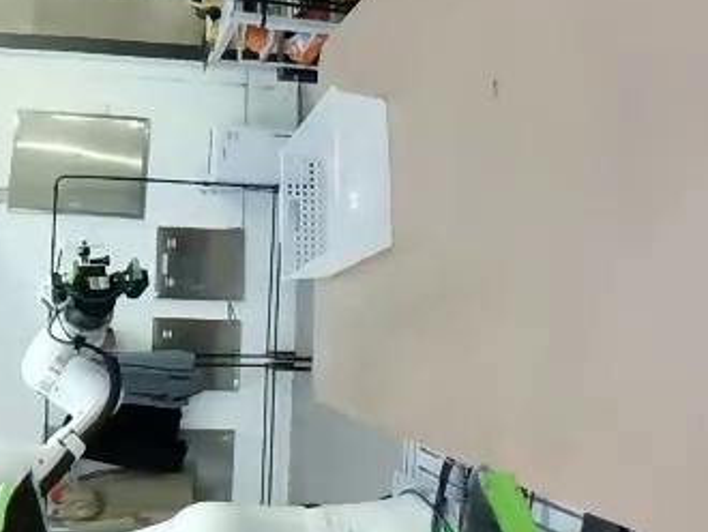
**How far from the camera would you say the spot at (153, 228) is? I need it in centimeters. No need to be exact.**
399

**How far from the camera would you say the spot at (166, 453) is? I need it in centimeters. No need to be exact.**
390

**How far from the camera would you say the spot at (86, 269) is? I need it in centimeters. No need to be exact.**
115

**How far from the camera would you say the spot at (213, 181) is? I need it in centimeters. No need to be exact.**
407

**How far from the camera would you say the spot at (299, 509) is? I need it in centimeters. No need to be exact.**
103

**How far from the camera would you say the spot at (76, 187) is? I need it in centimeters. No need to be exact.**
387

